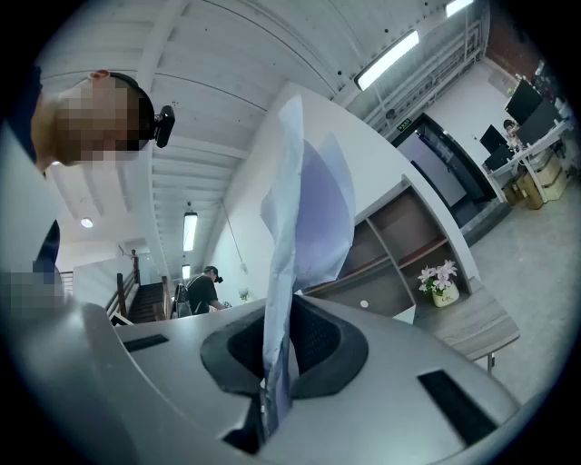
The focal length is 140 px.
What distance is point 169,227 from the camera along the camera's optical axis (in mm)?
2047

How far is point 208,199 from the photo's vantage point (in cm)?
204.8

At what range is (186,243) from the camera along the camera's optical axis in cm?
218.0

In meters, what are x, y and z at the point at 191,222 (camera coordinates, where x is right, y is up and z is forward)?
(-1.490, 0.140, 1.794)

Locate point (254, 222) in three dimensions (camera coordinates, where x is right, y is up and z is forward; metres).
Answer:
(-0.412, 0.096, 1.536)

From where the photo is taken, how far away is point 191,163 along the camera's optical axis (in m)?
1.42

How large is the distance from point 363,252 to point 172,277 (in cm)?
545.5

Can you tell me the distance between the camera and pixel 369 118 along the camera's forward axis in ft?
5.60

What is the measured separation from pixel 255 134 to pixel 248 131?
3.93 inches

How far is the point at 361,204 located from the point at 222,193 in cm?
211.3

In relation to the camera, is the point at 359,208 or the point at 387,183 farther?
the point at 359,208

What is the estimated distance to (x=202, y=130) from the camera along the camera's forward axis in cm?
114.4

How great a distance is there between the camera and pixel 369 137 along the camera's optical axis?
25.57 inches

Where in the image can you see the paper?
[304, 200]

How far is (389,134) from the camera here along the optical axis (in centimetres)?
197.7

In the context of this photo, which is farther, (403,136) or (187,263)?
(187,263)

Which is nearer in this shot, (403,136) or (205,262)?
(403,136)

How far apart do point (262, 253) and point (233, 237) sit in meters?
0.76
